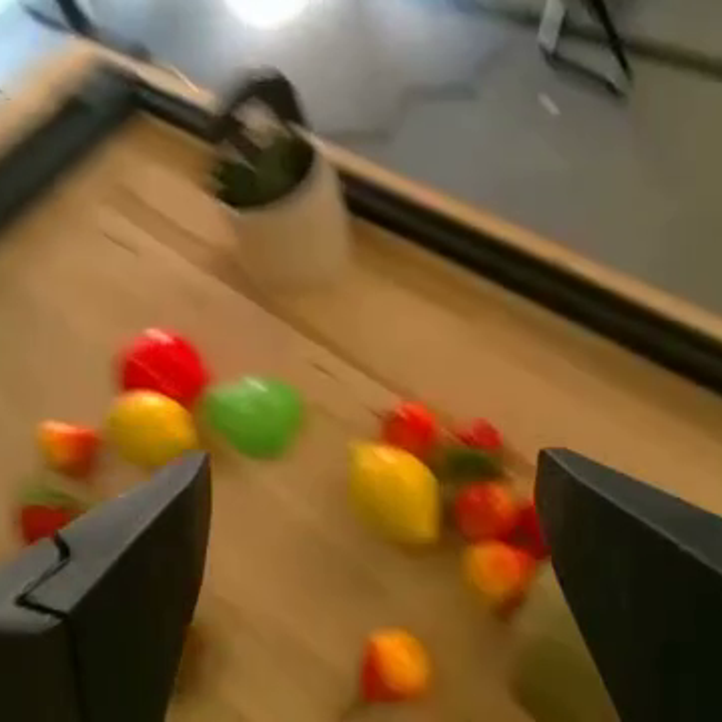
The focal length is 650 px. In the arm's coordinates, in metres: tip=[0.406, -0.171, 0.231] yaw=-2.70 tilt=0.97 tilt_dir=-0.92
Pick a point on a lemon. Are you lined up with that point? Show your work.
Lemon: at (396, 492)
Going straight down, the gripper lands at: (497, 671)
Offset right in the image ≈ -0.034 m
Offset up in the image ≈ 0.076 m
Image right, in the arm's axes = (cos(yaw), sin(yaw)) = (cos(-2.70), sin(-2.70)) = (-0.904, -0.427)
Image up, in the arm's axes = (-sin(yaw), cos(yaw)) = (0.427, -0.904)
Move = offset right × image right + offset up × image up = -0.034 × (-0.904, -0.427) + 0.076 × (0.427, -0.904) = (0.063, -0.054) m
New position = tip + move = (0.406, -0.171) + (0.063, -0.054) = (0.469, -0.225) m
Length of the move = √(0.063² + (-0.054)²) = 0.083 m
Lined up (within 0.02 m)? 0.083 ≥ 0.02, so no
